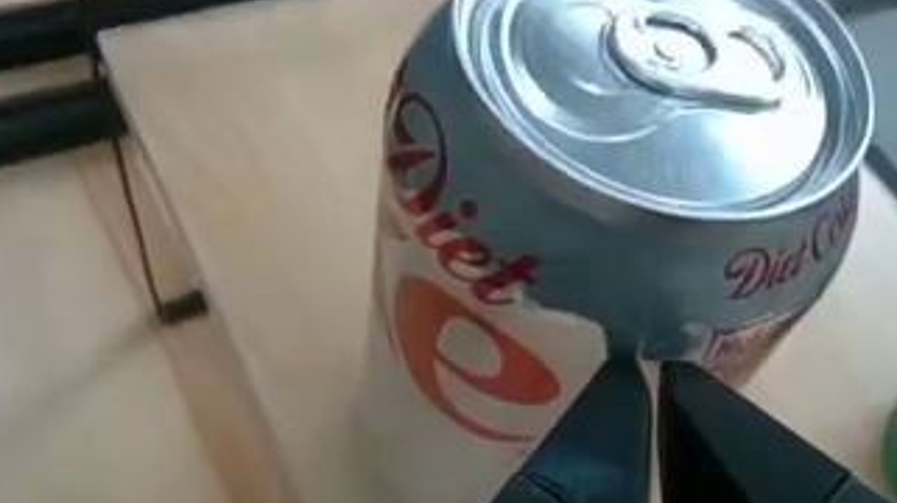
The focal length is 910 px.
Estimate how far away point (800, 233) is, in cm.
12.1
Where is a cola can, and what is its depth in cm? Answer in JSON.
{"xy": [630, 107], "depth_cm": 12.0}
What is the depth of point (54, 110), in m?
0.384
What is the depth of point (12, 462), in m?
0.316
